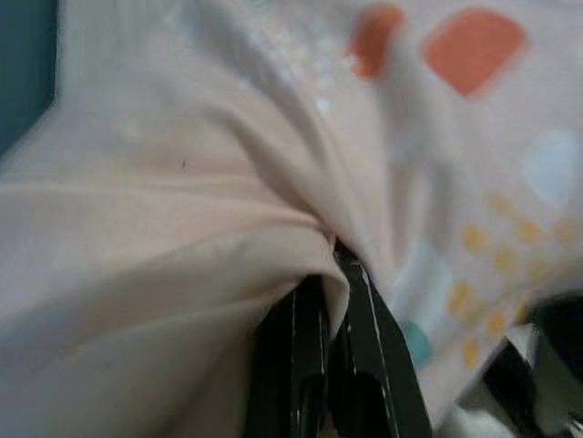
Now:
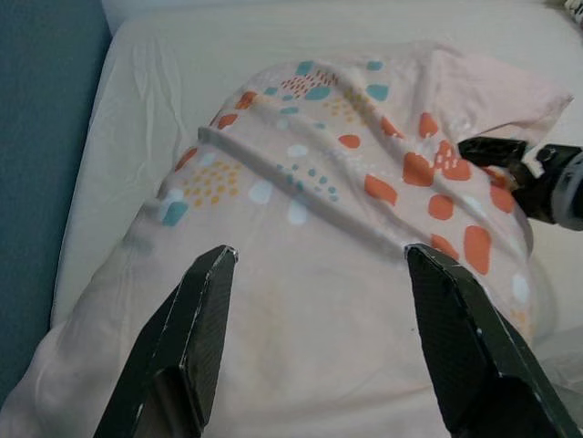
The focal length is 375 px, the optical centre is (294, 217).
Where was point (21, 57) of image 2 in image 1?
out of view
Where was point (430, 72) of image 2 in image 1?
out of view
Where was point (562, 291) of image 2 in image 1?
out of view
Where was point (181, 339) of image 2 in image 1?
on the gripper
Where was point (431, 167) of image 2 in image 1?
out of view
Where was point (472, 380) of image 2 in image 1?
on the gripper
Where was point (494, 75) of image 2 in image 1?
out of view
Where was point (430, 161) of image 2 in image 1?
out of view
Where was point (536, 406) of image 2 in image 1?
on the gripper
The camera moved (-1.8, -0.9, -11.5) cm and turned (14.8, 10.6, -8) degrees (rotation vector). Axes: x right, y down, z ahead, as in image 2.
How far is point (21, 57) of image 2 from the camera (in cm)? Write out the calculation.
In image 1: out of view, so can't triangulate
Depth ≈ 40.6 cm
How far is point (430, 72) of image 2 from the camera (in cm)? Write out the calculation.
In image 1: out of view, so can't triangulate
Depth ≈ 42.5 cm
